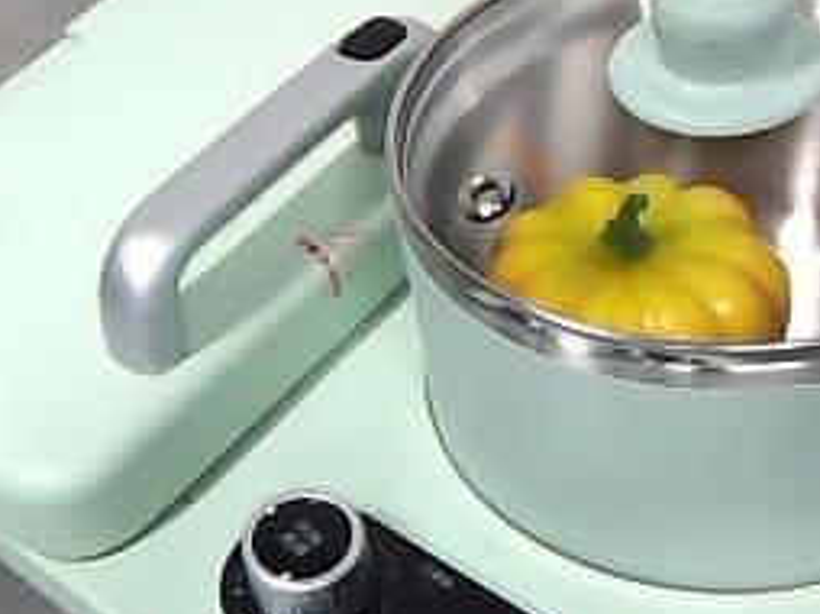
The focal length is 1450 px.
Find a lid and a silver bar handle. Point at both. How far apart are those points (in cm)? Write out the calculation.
Lid: at (766, 43), depth ≈ 32.4 cm
Silver bar handle: at (350, 82), depth ≈ 42.2 cm
Gap in the image plane ≈ 8.2 cm
Depth gap = 42.2 − 32.4 = 9.8 cm
Total distance = √(gap in the image plane² + depth gap²) = √(8.2² + 9.8²) = 12.8 cm
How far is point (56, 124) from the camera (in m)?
0.500
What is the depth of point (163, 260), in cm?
39.5
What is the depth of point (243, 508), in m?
0.412
